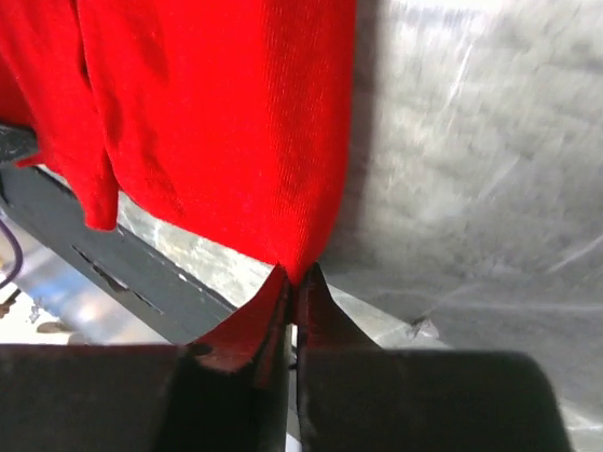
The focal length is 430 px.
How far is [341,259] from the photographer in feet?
0.456

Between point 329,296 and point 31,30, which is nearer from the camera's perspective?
point 329,296

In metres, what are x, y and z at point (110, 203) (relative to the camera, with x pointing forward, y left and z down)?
(0.195, 0.087, -0.010)

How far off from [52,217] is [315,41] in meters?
0.305

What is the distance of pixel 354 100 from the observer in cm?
9.7

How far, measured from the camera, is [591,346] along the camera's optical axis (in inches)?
3.91

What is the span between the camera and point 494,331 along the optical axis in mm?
116

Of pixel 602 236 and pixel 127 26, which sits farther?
pixel 127 26

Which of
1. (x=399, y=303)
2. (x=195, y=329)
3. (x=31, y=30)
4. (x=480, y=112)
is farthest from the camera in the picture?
(x=195, y=329)

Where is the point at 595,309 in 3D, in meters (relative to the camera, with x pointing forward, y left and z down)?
(0.092, -0.065, 0.018)

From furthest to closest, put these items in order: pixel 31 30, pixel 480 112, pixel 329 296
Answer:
pixel 31 30, pixel 329 296, pixel 480 112

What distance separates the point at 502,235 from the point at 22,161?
25.3 cm

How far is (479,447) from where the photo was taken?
0.029 m

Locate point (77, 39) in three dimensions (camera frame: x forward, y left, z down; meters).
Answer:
(0.145, 0.077, -0.064)

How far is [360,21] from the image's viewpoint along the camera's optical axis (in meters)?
0.084

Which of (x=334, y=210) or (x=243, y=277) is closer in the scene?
(x=334, y=210)

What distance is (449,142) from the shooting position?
3.49 inches

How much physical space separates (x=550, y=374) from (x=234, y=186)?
0.349 ft

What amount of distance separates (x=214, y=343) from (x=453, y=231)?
0.204 feet

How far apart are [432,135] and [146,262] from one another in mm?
213

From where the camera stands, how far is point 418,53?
3.18 inches

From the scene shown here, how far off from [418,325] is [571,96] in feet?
0.282

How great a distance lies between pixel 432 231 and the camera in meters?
0.107
